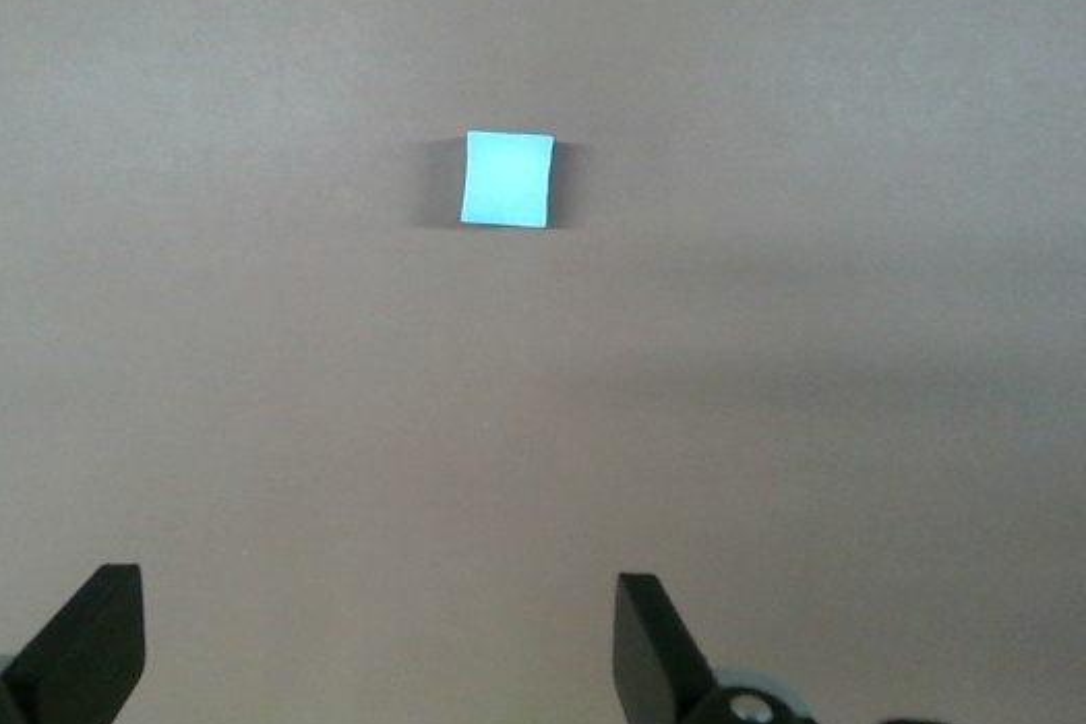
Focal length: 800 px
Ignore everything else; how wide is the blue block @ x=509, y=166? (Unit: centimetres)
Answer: About 5.6 centimetres.
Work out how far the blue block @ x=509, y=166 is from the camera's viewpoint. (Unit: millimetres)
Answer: About 544 millimetres.
